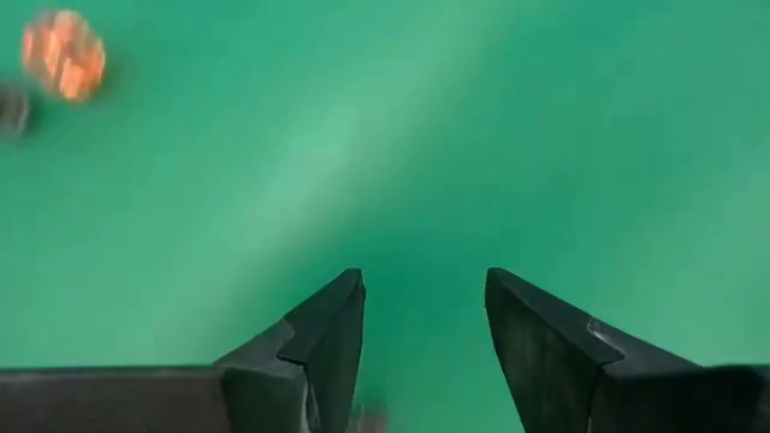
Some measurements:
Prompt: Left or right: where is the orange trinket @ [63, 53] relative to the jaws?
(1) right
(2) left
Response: 2

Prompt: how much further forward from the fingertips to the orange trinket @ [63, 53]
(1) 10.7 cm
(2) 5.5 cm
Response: 2

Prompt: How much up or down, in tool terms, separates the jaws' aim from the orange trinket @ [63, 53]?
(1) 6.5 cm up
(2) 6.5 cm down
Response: 1

